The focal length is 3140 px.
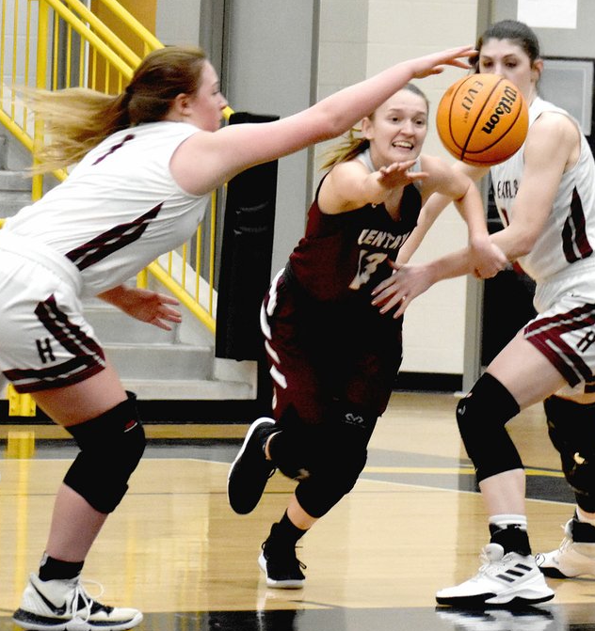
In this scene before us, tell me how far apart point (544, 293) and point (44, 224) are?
240 centimetres

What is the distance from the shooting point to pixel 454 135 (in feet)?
27.9

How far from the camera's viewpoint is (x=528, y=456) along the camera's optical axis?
1638 cm

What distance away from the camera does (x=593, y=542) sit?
9.58m

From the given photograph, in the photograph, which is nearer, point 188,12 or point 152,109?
point 152,109

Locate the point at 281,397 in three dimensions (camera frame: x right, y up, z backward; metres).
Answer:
(-0.05, -0.24, -9.15)

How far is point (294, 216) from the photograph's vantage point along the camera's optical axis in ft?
77.0

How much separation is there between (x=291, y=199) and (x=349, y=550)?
1328cm

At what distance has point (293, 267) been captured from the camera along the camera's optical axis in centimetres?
919

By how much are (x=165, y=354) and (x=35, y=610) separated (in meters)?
10.5

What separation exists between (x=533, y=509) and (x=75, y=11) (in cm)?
994

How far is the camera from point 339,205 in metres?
8.69

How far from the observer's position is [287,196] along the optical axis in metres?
23.6

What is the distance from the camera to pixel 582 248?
9116 mm

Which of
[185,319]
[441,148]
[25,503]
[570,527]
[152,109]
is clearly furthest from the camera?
[441,148]

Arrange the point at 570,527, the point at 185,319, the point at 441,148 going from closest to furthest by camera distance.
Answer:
the point at 570,527 → the point at 185,319 → the point at 441,148

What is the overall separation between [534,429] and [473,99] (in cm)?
1091

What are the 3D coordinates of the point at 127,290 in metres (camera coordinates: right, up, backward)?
(-0.43, 0.06, -7.98)

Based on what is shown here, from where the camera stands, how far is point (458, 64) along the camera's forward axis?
7649 mm

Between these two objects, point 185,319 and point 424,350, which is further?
point 424,350

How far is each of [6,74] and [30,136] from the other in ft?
9.60

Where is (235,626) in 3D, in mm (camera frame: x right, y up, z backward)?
(-153, -775, -7804)
